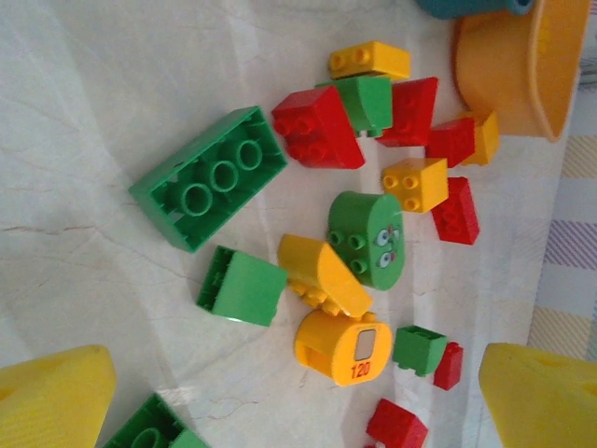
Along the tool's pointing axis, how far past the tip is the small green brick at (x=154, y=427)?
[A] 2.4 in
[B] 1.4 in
B
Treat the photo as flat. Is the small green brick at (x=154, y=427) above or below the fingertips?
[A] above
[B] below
B
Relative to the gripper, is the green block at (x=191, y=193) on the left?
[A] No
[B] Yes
B
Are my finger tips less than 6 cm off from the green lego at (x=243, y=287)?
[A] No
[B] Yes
A
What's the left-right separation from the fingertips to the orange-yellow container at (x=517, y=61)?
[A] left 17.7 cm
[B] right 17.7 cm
B
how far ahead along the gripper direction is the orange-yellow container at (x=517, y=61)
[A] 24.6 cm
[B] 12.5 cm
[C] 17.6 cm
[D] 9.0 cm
A
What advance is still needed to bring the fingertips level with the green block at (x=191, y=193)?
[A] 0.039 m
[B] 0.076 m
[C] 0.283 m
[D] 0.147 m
B
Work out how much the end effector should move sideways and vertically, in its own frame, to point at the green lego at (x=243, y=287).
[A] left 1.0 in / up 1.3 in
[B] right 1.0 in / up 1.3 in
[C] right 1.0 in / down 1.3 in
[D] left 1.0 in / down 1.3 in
D
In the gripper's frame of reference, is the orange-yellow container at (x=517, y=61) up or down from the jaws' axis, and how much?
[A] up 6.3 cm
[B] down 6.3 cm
A
